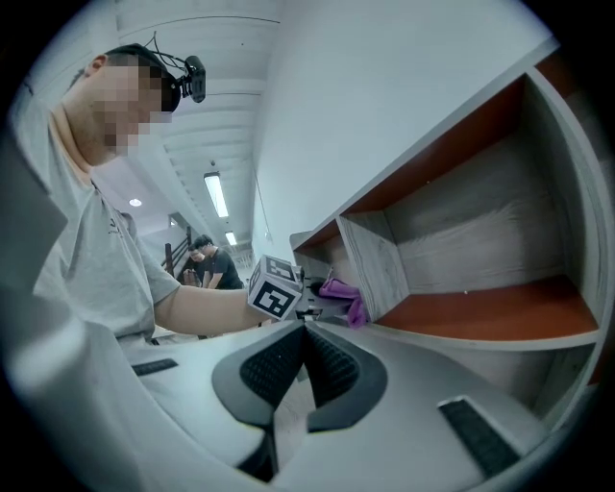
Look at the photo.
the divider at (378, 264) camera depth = 10.1 in.
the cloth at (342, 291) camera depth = 10.1 in.
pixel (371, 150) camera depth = 11.9 in.
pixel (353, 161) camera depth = 14.4 in.
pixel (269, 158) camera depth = 42.2 in.
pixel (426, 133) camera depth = 7.1 in.
